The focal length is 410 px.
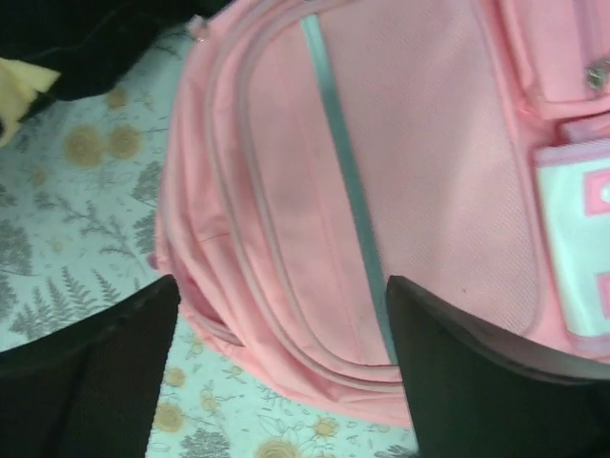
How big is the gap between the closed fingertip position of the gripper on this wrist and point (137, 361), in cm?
5.8

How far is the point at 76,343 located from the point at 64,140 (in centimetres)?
34.0

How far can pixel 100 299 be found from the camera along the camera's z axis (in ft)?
1.199

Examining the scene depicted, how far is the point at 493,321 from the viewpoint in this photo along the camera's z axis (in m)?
0.254

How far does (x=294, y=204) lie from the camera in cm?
25.3

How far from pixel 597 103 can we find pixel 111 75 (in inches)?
11.79

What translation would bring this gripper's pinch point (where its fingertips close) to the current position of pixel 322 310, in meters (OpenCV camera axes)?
(0.019, 0.031, 0.111)

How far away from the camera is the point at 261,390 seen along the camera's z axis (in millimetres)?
354

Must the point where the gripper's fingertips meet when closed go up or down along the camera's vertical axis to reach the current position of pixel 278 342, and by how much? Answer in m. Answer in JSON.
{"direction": "down", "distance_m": 0.058}

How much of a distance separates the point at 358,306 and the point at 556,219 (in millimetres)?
127

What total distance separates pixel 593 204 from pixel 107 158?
361 millimetres

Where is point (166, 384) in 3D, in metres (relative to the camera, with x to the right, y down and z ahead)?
(-0.125, 0.140, 0.364)

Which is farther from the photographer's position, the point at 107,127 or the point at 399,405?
the point at 107,127

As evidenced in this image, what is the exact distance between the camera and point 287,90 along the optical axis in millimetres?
247

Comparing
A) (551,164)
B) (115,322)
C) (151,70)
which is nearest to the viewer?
(115,322)

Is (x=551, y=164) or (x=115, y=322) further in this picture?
(x=551, y=164)

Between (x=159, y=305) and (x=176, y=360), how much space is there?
0.866ft

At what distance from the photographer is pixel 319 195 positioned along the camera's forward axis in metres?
0.253

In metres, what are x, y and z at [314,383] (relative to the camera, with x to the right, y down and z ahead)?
(0.006, 0.109, 0.290)

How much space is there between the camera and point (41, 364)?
0.068 m

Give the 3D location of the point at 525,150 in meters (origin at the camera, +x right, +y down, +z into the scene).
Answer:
(0.128, -0.046, 0.245)

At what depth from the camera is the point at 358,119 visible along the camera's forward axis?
9.80 inches

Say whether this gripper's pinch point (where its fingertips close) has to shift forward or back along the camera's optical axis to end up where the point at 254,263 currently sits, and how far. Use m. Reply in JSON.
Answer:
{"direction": "forward", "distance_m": 0.123}

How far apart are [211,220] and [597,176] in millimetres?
234

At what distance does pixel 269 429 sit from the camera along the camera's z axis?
13.98 inches

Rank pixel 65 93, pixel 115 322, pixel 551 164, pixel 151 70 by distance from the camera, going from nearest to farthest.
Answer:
pixel 115 322 → pixel 551 164 → pixel 65 93 → pixel 151 70
